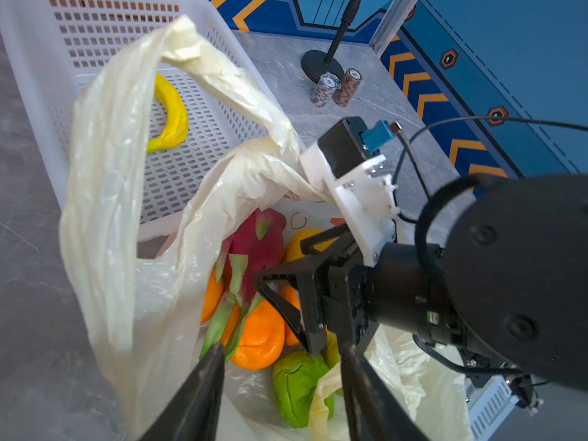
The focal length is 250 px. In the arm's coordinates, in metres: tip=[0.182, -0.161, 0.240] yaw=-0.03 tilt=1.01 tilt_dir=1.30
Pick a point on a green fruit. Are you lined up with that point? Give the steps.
Green fruit: pixel (298, 369)
Going straight down, the gripper lands at: (211, 360)
Offset right in the picture ≈ 0.088 m
Offset up in the picture ≈ -0.009 m
Picture right, in the arm's axes = (cos(yaw), sin(yaw)) = (cos(-0.03), sin(-0.03)) = (1.000, -0.030)
Picture up, in the arm's axes = (-sin(yaw), cos(yaw)) = (0.030, 1.000)
Move = offset right × picture right + offset up × picture up = 0.088 × (1.000, -0.030) + (-0.009) × (0.030, 1.000) = (0.088, -0.012) m
New position = tip + move = (0.182, -0.161) + (0.088, -0.012) = (0.270, -0.173) m
Length of the move = √(0.088² + (-0.012)²) = 0.089 m
Lined up (within 0.02 m)? 0.089 ≥ 0.02, so no
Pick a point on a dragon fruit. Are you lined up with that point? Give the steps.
Dragon fruit: pixel (252, 251)
Going straight down, the gripper lands at: (211, 360)
Offset right in the picture ≈ 0.022 m
Offset up in the picture ≈ 0.100 m
Picture right, in the arm's axes = (cos(yaw), sin(yaw)) = (cos(-0.03), sin(-0.03)) = (1.000, -0.030)
Picture up, in the arm's axes = (-sin(yaw), cos(yaw)) = (0.030, 1.000)
Move = offset right × picture right + offset up × picture up = 0.022 × (1.000, -0.030) + 0.100 × (0.030, 1.000) = (0.025, 0.099) m
New position = tip + move = (0.182, -0.161) + (0.025, 0.099) = (0.207, -0.062) m
Length of the move = √(0.025² + 0.099²) = 0.102 m
Lined up (within 0.02 m)? 0.102 ≥ 0.02, so no
